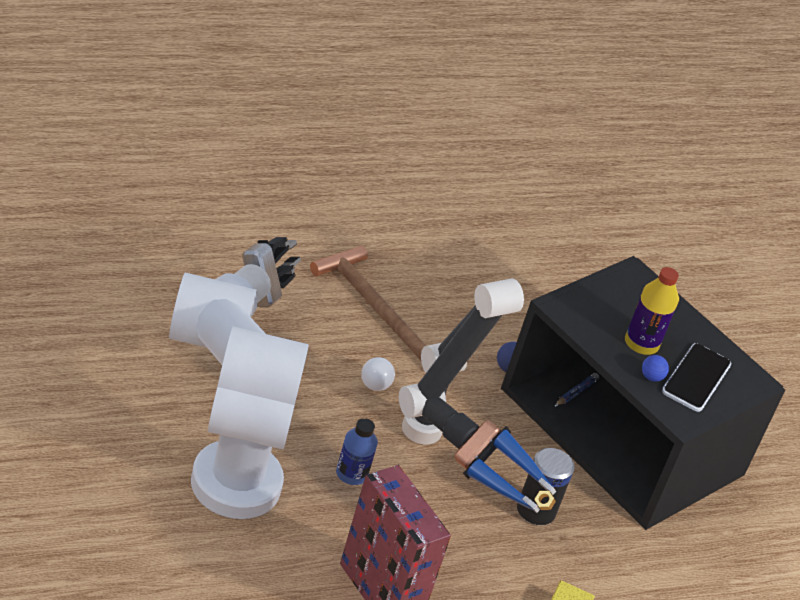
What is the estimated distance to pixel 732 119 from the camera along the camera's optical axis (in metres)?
4.20

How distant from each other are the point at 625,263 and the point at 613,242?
382 mm

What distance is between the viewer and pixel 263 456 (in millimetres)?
3065

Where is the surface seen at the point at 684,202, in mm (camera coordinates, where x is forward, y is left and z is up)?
(3953, -565, 194)

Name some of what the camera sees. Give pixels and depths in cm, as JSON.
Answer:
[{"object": "can", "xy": [556, 477], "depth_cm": 314.8}, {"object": "box", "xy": [394, 540], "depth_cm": 291.7}]

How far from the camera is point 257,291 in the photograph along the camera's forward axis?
10.717 feet

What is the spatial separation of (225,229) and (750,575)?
43.99 inches

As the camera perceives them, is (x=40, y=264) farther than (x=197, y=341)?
Yes

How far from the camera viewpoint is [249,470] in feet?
10.08

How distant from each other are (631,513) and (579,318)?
13.11 inches

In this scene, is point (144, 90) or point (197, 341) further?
point (144, 90)

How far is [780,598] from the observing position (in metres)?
3.22

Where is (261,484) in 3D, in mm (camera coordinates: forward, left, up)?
(3121, 217, -289)

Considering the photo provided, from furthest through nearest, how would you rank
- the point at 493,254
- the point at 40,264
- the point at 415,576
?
the point at 493,254 → the point at 40,264 → the point at 415,576

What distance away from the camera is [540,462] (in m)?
3.16

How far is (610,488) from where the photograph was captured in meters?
3.31

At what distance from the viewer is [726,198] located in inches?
157.16

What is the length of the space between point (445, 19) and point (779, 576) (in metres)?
1.54
